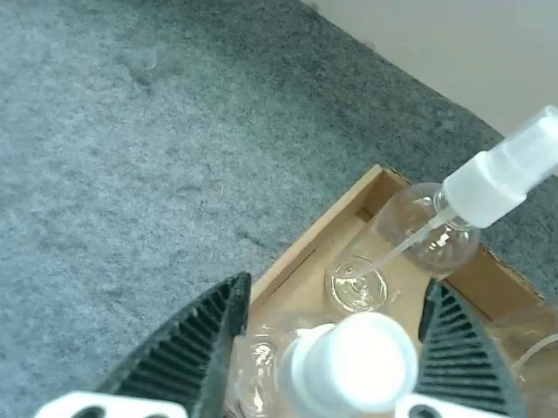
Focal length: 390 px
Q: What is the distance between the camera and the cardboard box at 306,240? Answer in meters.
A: Approx. 0.197 meters.
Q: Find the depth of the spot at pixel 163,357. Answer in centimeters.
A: Approx. 8.7 centimeters.
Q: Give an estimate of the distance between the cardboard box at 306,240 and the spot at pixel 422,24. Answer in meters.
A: Approx. 0.228 meters.
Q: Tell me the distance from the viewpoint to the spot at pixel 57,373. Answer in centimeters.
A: Approx. 18.0 centimeters.
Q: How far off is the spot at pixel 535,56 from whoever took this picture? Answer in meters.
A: Approx. 0.285 meters.
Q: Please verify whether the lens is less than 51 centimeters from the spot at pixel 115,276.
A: Yes.
